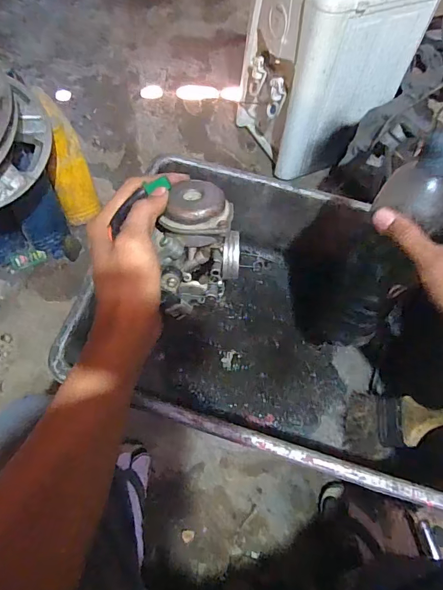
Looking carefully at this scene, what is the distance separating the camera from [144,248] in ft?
0.89

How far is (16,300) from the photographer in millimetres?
913

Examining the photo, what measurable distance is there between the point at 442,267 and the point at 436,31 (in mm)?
1059

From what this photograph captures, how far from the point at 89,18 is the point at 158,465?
5.167 feet

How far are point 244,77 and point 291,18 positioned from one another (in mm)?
253

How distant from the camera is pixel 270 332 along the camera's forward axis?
0.53 m

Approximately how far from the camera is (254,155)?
3.882 feet

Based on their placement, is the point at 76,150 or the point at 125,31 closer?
the point at 76,150

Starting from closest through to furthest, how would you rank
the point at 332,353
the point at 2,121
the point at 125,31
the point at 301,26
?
1. the point at 332,353
2. the point at 2,121
3. the point at 301,26
4. the point at 125,31

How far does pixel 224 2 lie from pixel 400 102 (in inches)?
36.65

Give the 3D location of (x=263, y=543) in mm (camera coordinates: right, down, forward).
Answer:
(72, 435, 734)

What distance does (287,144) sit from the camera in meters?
1.05

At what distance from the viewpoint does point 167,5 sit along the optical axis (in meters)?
1.56

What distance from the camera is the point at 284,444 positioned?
352mm

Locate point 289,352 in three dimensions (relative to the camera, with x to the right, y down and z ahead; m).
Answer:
(0.085, 0.072, 0.522)

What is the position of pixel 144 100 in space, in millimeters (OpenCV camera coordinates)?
(-247, -626, 1287)

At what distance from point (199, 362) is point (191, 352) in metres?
0.01

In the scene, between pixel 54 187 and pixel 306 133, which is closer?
pixel 54 187

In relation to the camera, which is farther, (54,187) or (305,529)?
(54,187)

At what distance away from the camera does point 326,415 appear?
1.601 feet

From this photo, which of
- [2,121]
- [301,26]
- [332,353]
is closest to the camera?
[332,353]

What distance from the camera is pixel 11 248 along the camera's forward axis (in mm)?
928

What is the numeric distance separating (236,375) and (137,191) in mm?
274
